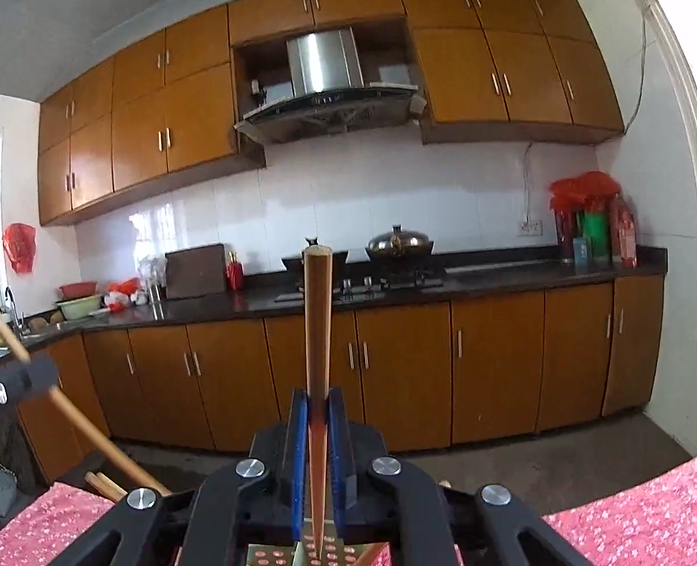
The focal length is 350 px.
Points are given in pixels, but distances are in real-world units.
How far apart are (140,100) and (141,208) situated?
2.479 feet

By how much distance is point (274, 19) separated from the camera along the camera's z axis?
141.6cm

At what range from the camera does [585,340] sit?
127.7 cm

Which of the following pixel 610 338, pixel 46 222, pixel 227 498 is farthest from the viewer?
pixel 46 222

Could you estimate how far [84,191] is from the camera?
5.390 ft

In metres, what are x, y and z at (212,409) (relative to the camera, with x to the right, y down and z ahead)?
(-0.632, 0.587, 1.491)

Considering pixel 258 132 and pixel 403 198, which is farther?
pixel 403 198

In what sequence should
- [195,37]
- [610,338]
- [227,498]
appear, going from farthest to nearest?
[195,37] > [610,338] > [227,498]

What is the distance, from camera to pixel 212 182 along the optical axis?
194.3 cm

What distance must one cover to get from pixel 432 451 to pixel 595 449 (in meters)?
0.802

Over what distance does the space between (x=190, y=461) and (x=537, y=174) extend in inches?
96.15

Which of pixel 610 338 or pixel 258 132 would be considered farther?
pixel 258 132

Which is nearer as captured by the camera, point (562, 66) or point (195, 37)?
point (562, 66)

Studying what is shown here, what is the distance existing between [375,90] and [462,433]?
5.023 ft

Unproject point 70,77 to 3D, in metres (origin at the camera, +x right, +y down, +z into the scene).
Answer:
(-1.891, -1.524, 1.579)

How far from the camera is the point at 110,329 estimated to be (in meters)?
1.503

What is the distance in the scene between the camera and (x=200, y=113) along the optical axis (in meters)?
1.516

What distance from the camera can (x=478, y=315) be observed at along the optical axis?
1320mm

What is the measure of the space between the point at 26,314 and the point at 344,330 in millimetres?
2032

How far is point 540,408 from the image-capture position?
1.347 metres

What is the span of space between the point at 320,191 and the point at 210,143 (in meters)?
0.645

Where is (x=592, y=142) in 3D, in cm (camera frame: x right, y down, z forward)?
(143.9, -84.6, 158.3)

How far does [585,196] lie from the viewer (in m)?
1.490
